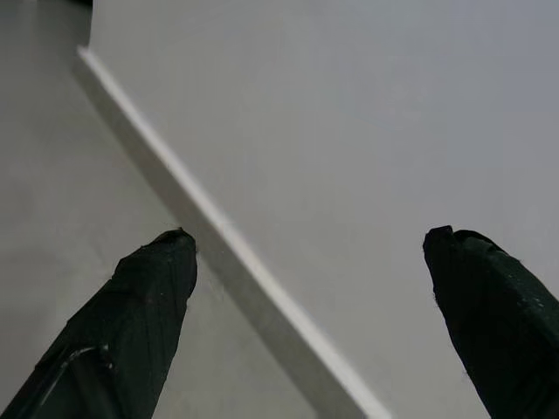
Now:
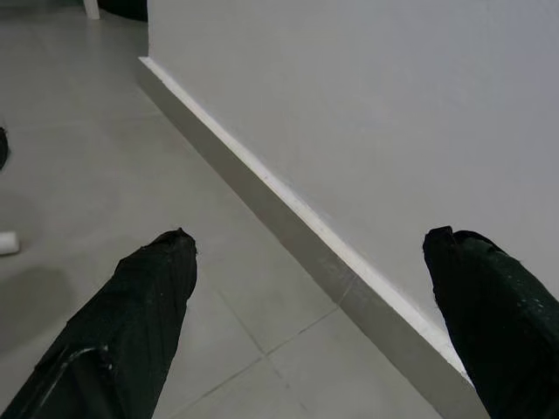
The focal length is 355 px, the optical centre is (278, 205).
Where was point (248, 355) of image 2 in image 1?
hidden
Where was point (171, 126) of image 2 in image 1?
[104, 127]
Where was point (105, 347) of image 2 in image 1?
on the gripper
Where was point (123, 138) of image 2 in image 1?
[46, 133]
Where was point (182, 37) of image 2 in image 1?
[128, 38]
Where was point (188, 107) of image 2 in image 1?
[125, 111]
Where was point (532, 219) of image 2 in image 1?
hidden
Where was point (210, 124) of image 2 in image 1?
[147, 132]
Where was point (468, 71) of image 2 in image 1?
[396, 133]
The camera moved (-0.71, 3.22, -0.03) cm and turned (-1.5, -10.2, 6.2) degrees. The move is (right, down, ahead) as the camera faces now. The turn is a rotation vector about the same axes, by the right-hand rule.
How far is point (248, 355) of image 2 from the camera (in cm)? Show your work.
In image 1: hidden, so can't triangulate
Depth: about 55.4 cm
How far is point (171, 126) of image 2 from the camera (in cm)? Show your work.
In image 1: (104, 127)
Lens distortion: small
Without the rotation = (104, 127) rotated by (1.5, 10.2, -6.2) degrees = (169, 138)
Disparity in y = 138 - 126 = 12 px
Pixels from centre = 138 - 205 = -67 px
Depth = (focal length * move down - pixels from centre * move ahead) / disparity = (355 * 3.22 - (-67) * (-0.03)) / 12 = (1143.1 - 2.01) / 12 = 1141.09 / 12 = 95.1 cm
